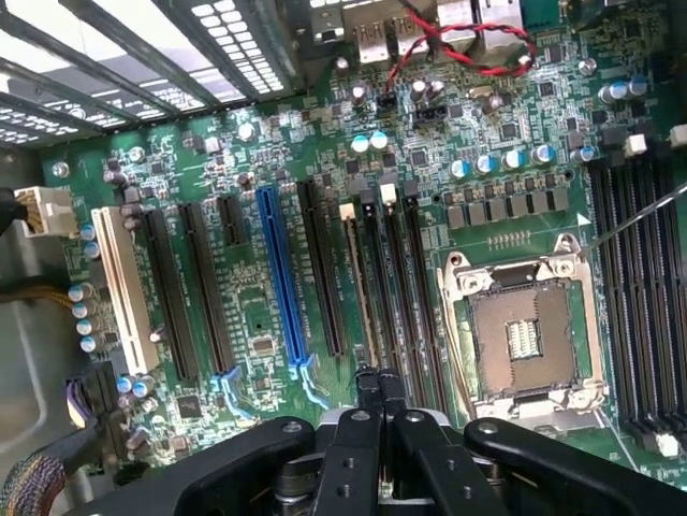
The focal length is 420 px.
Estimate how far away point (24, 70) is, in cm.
13.7
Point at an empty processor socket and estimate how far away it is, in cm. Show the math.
Pixel: (525, 334)
Edges: (458, 345), (593, 328)
Apparent size = sqrt((593 - 458)^2 + (345 - 328)^2) = 136 px
Real size ≈ 7.0 cm
Distance from the camera = focal length * real size / apparent size = 420 * 7.0 / 136 = 21.6 cm
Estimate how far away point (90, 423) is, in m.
0.183
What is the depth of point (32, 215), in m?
0.190
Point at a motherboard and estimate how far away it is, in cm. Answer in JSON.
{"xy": [269, 161], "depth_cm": 21.5}
